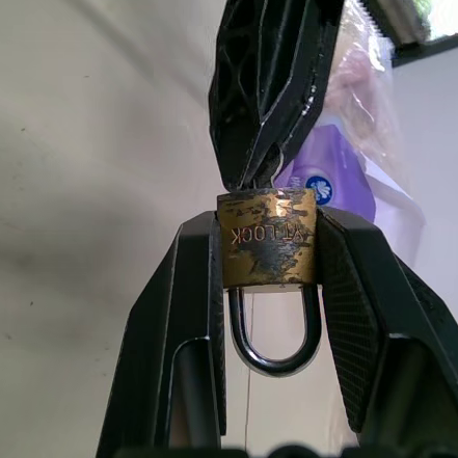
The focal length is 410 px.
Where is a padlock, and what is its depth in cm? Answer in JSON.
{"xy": [269, 234], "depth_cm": 9.1}
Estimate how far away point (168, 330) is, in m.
0.063
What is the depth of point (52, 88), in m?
0.187
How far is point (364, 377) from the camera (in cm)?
6.5
